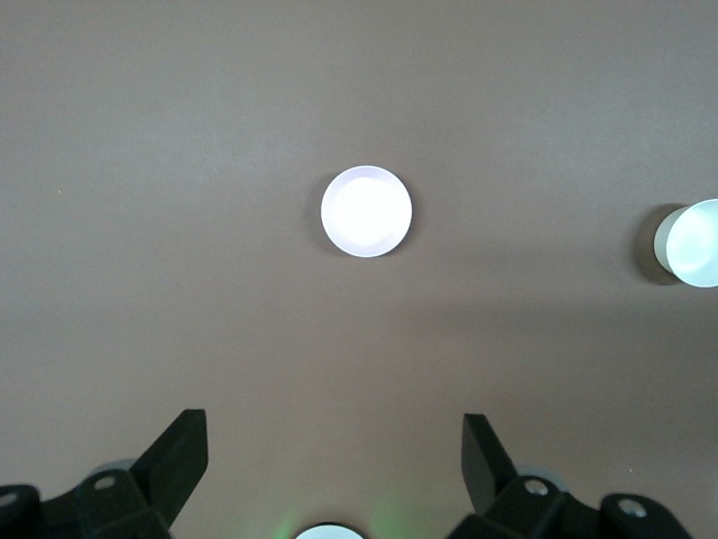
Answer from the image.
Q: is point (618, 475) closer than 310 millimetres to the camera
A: No.
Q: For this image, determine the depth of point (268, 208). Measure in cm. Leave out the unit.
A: 61.4
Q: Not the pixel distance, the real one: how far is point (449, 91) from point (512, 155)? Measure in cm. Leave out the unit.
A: 12.3
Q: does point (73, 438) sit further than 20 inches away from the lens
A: Yes.
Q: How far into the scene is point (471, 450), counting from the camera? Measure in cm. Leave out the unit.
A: 13.7
